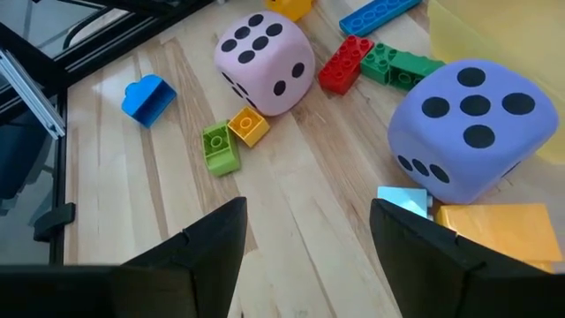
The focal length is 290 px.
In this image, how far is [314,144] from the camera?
30.1 cm

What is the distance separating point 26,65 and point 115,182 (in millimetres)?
264

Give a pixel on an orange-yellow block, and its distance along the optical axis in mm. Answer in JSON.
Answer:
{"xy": [494, 224], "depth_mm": 196}

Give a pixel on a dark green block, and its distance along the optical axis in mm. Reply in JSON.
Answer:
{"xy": [398, 65], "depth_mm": 276}

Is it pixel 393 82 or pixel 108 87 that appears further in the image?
pixel 108 87

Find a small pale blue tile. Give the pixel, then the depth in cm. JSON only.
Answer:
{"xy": [405, 199], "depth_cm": 23.6}

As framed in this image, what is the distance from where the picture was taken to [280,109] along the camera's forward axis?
0.32 meters

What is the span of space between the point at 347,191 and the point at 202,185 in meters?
0.16

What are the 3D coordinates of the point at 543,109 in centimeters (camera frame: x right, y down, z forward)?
(15.9, -3.1, 17.4)

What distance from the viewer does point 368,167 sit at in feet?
0.90

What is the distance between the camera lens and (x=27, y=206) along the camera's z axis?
4.827ft

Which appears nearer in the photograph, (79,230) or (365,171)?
(365,171)

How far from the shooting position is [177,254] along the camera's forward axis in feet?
0.20

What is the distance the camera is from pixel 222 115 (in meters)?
0.36

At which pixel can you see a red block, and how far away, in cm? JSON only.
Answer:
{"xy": [350, 61], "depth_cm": 30.7}

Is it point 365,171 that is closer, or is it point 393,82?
point 365,171

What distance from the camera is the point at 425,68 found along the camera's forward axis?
26.4 cm

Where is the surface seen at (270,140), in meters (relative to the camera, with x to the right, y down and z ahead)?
(-0.015, -0.023, 0.320)

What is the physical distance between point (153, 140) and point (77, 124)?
0.16m

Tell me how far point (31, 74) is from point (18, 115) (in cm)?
9.5

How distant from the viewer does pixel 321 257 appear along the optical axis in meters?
0.25
